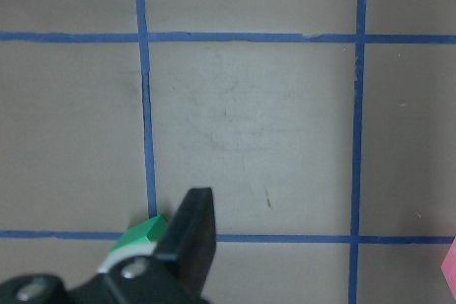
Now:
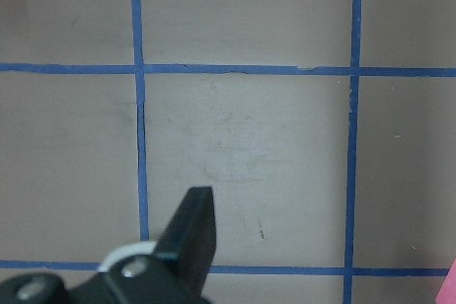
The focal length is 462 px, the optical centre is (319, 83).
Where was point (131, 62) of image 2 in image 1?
[135, 30]
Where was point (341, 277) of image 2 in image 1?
[347, 245]
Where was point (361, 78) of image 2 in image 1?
[367, 45]
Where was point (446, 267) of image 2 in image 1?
[452, 235]
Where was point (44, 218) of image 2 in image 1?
[51, 188]
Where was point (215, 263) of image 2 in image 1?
[222, 231]
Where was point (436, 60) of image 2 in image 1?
[443, 27]
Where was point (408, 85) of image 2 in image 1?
[414, 52]
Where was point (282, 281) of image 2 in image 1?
[289, 249]
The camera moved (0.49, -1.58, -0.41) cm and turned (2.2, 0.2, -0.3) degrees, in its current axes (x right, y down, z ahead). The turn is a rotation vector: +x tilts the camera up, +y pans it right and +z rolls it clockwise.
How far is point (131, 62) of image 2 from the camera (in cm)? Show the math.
In image 1: (135, 30)
Lens distortion: small
With the camera's turn undone = (135, 30) rotated by (-2.2, -0.2, 0.3) degrees = (134, 47)
Parallax in y = 47 - 62 = -15 px
Pixels from centre = 47 - 83 = -36 px
Depth = (focal length * move down - pixels from centre * move ahead) / parallax = (462 * (-1.58) - (-36) * (-0.41)) / (-15) = (-729.96 - 14.76) / (-15) = -744.72 / (-15) = 49.6 cm
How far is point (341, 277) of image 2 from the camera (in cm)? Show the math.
In image 1: (347, 245)
Lens distortion: small
With the camera's turn undone = (347, 245) rotated by (-2.2, -0.2, 0.3) degrees = (345, 265)
Parallax in y = 265 - 277 = -12 px
Pixels from centre = 265 - 83 = 182 px
Depth = (focal length * move down - pixels from centre * move ahead) / parallax = (462 * (-1.58) - 182 * (-0.41)) / (-12) = (-729.96 - (-74.62)) / (-12) = -655.34 / (-12) = 54.6 cm
